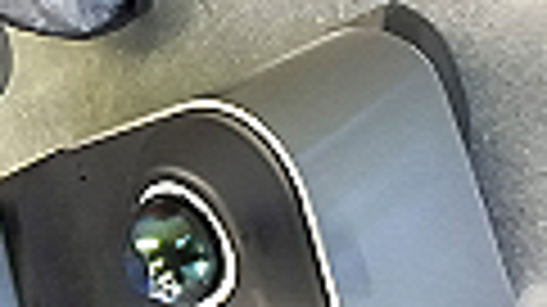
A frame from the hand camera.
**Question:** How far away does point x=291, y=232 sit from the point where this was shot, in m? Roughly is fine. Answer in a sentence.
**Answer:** The distance between the lens and point x=291, y=232 is 0.13 metres.

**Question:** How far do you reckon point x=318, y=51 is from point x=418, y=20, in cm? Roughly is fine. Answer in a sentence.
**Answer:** Going straight from point x=318, y=51 to point x=418, y=20 covers 13 centimetres.

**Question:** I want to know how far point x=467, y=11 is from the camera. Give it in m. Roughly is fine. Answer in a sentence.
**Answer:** The camera is separated from point x=467, y=11 by 0.33 metres.

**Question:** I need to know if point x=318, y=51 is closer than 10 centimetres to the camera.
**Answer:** Nope.

